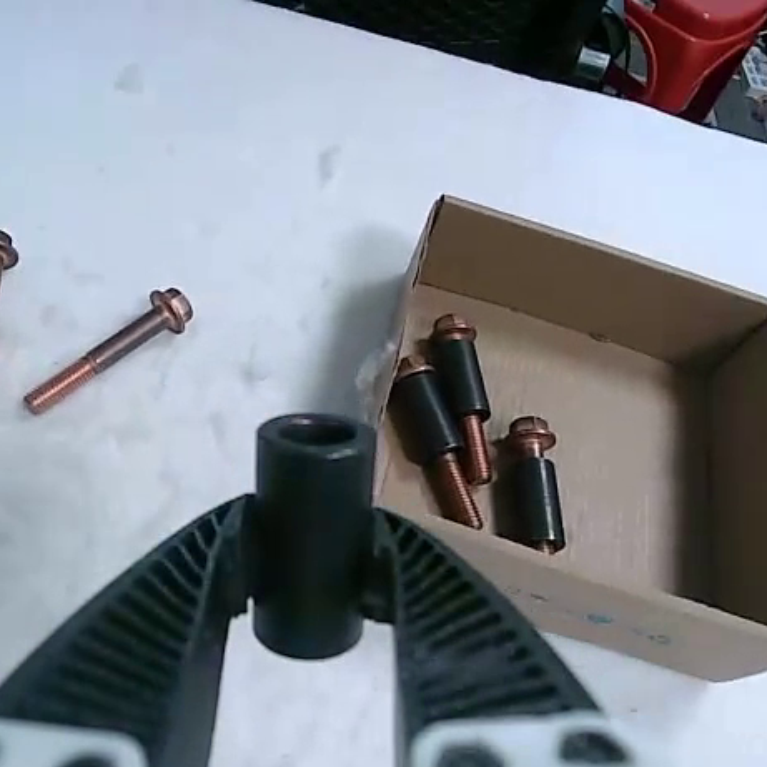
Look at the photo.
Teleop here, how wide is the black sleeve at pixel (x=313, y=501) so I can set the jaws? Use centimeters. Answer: 2.0 centimeters
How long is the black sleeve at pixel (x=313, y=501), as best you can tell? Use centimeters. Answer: 4.3 centimeters
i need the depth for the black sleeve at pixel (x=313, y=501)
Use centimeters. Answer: 12.2 centimeters
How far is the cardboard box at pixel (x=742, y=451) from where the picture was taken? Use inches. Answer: 12.2 inches
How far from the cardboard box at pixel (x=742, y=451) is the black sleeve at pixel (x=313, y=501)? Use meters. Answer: 0.254 meters
